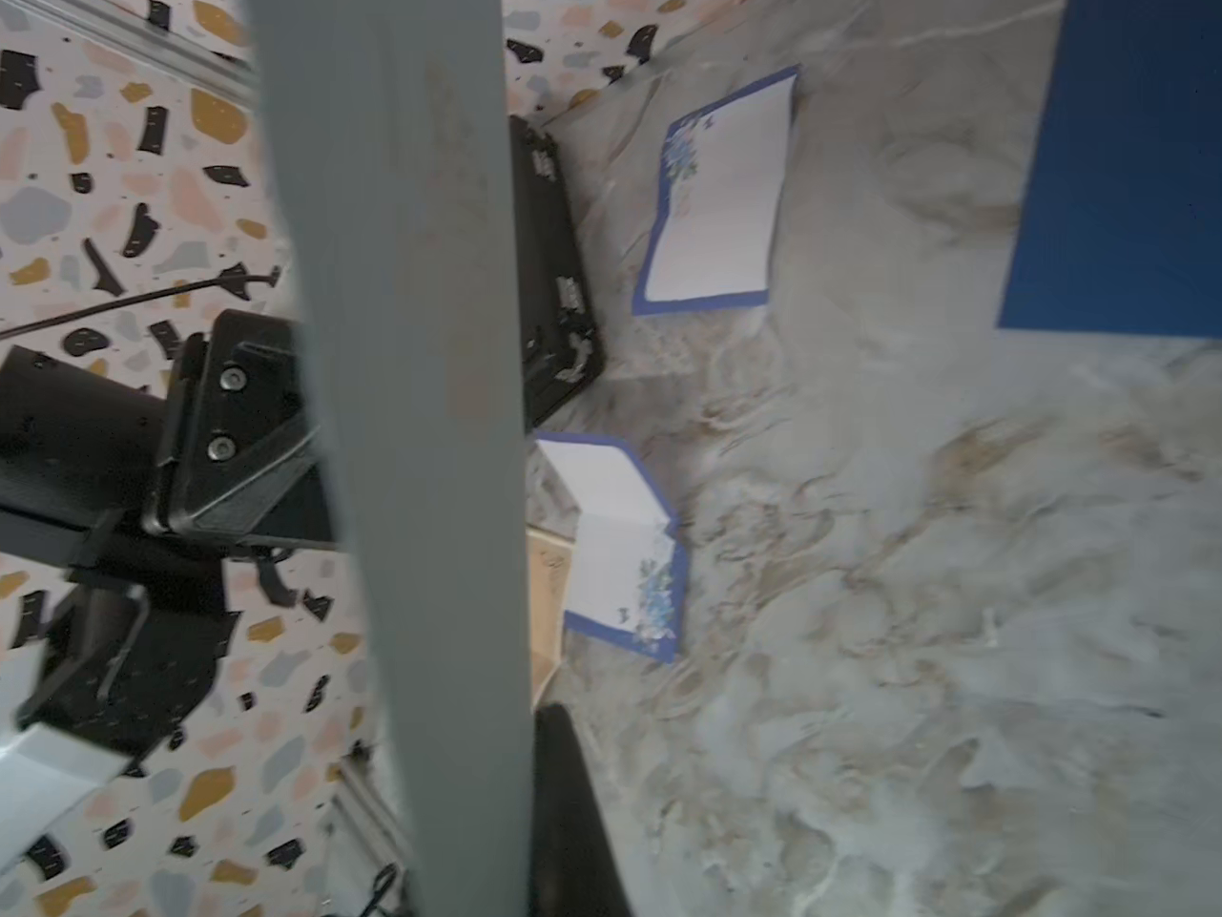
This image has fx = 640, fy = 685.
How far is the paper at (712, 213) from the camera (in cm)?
48.2
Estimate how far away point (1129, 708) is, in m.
0.26
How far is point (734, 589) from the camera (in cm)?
41.1
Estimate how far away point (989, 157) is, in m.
0.34
